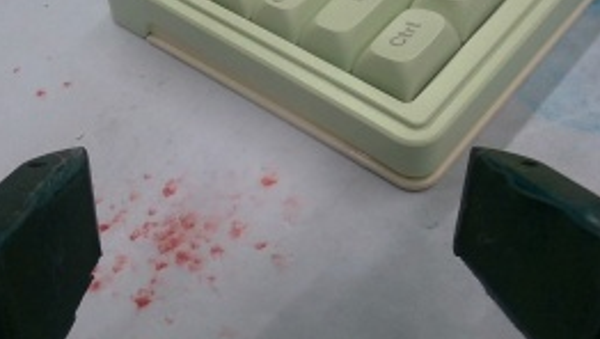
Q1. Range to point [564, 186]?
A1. Roughly 87mm.

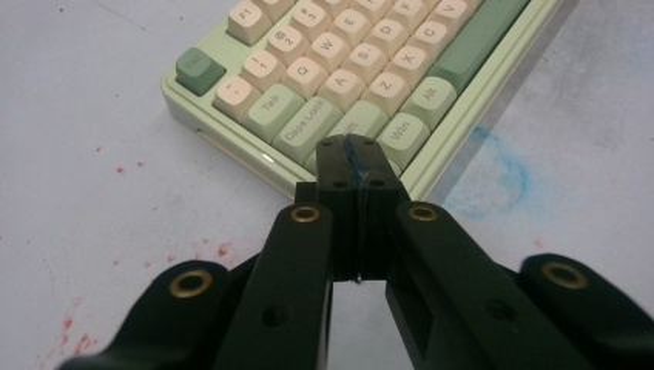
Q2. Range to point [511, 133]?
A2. Roughly 167mm.

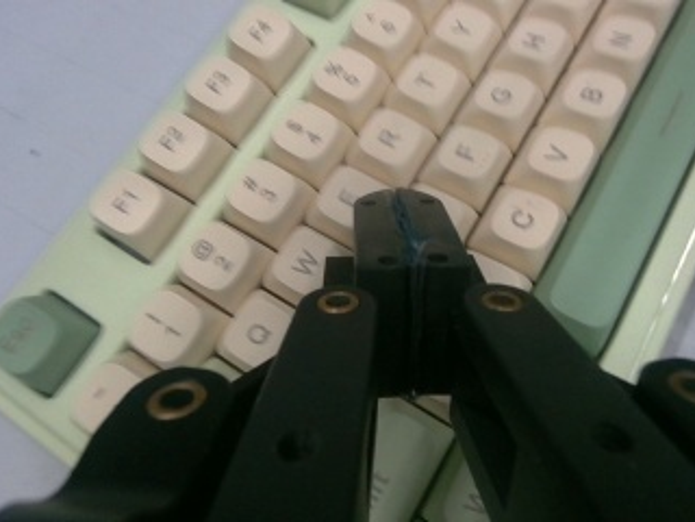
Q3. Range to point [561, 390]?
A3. Roughly 57mm.

